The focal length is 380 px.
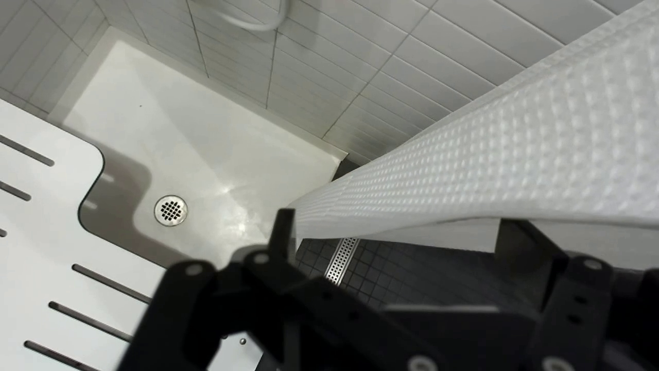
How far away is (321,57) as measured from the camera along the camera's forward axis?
87.3cm

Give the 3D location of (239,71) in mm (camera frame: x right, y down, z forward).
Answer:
(-293, -372, 1226)

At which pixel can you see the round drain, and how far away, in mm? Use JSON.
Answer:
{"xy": [170, 210], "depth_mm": 1512}

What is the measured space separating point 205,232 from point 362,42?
1080 millimetres

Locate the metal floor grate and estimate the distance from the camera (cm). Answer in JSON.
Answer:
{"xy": [342, 260], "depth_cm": 153.1}

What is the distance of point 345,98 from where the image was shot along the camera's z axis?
102.9 cm

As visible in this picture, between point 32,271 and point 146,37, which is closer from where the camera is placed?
point 32,271

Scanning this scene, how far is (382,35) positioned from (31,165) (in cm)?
87.0

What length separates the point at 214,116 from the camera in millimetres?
1588

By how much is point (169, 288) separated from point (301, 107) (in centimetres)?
121.9

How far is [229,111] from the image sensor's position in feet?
5.256

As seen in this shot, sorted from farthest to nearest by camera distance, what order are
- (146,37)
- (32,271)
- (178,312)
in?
1. (146,37)
2. (32,271)
3. (178,312)

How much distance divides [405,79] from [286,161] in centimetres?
90.7

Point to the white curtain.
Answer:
(479, 175)

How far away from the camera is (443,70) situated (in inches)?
27.37

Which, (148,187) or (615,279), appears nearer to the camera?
(615,279)

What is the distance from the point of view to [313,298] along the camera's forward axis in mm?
90

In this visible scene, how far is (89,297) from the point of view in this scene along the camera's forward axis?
89.1 centimetres

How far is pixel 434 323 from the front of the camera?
3.62 inches

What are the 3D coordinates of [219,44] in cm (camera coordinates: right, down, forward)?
(-32.0, -41.0, 109.5)
